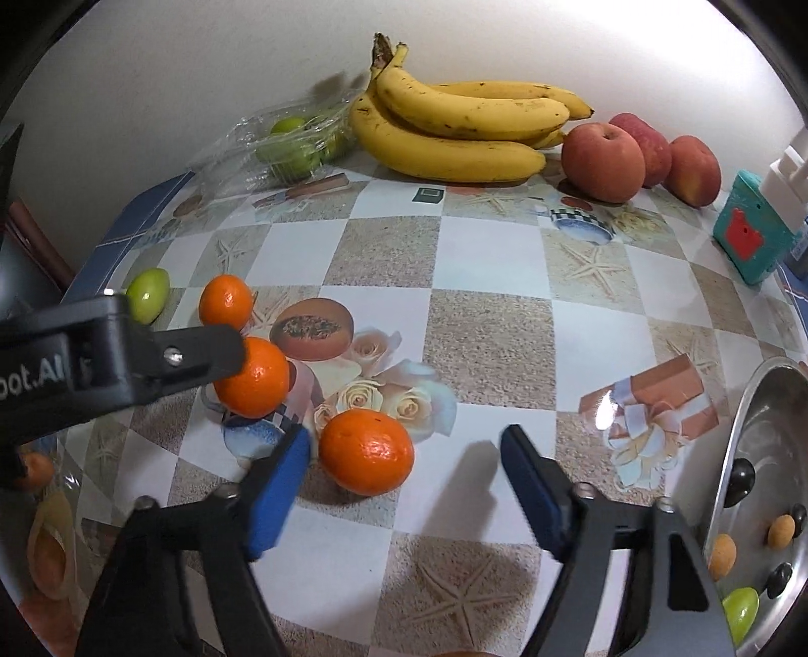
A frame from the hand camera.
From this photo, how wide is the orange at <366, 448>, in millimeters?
Around 36 mm

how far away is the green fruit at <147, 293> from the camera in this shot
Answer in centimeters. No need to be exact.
Around 18 cm

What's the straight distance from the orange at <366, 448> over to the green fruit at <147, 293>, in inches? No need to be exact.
Around 8 in

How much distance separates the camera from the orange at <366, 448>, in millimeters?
Around 102 mm

